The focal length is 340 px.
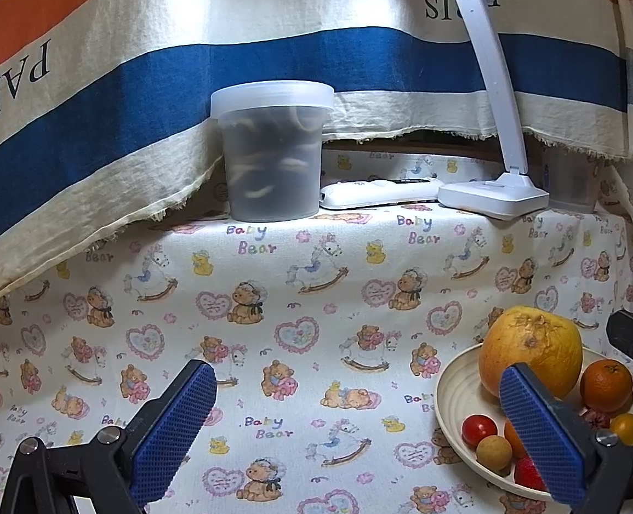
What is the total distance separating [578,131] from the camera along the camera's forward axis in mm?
244

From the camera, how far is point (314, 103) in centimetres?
23.5

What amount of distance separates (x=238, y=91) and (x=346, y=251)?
0.146 metres

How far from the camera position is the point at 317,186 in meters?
0.278

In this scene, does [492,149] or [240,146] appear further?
[492,149]

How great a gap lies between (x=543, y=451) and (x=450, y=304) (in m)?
0.237

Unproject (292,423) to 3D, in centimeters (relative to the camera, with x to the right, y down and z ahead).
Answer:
(-2.1, 12.8, 23.8)

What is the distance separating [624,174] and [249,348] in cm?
51.8

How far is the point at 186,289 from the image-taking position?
0.245m

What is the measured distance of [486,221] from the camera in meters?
0.270

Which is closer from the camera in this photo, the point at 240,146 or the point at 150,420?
the point at 150,420

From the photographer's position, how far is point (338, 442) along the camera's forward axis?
0.710ft

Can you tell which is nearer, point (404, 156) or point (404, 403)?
point (404, 403)

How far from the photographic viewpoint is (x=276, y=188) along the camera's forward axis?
0.835 ft

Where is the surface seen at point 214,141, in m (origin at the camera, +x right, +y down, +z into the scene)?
(-0.088, -0.098, 0.267)

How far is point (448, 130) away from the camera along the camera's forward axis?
1.190ft

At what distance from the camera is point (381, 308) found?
10.82 inches

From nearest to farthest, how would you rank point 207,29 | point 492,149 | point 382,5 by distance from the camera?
point 207,29, point 382,5, point 492,149

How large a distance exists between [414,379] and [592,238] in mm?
267

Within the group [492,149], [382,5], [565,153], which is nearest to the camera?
[382,5]

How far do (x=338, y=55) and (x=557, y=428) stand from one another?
316 mm

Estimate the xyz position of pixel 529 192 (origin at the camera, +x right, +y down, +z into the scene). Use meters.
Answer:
(0.216, -0.068, 0.291)

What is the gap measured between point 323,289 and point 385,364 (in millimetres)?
92
